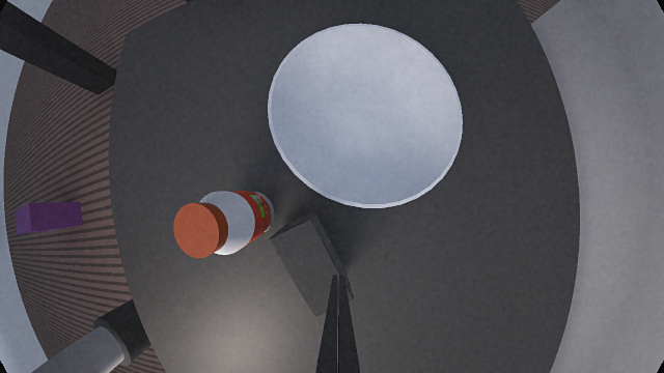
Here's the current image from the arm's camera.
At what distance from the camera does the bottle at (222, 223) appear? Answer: Around 11.5 centimetres.
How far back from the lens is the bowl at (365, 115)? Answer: Around 22.1 centimetres.
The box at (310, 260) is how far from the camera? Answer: Around 15.5 centimetres.
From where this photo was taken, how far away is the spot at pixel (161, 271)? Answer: Around 21.2 centimetres.
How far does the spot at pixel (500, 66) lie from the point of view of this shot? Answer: Around 23.5 centimetres.
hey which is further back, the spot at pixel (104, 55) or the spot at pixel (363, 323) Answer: The spot at pixel (104, 55).
